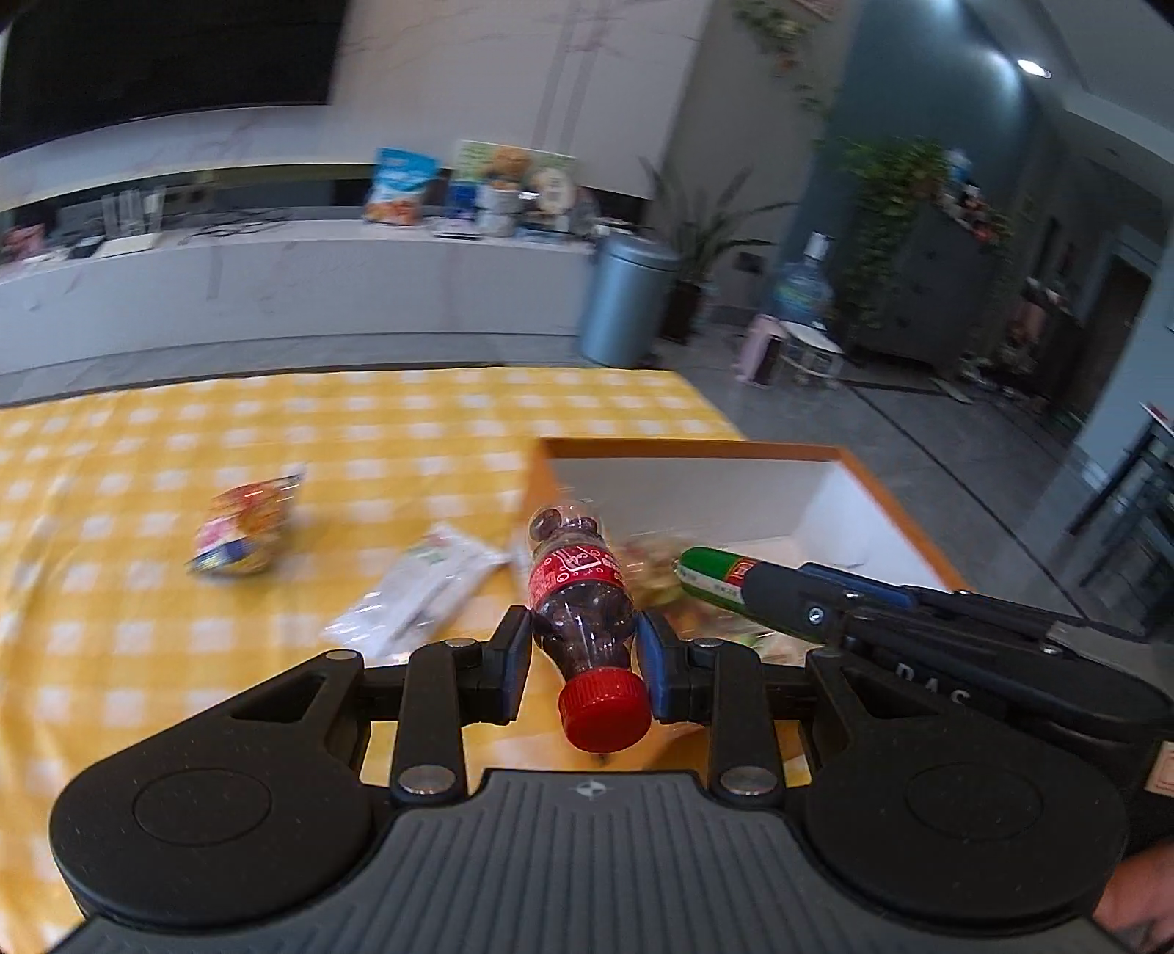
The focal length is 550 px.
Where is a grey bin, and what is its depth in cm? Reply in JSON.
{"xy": [632, 298], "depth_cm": 154.6}
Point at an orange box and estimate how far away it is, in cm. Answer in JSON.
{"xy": [690, 446], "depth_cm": 39.1}
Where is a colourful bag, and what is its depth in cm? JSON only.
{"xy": [246, 529], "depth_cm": 30.4}
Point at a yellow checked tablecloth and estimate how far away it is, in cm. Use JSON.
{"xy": [221, 412], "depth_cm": 45.6}
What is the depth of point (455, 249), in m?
1.434
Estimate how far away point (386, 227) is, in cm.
142.8
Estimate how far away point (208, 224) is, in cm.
121.2
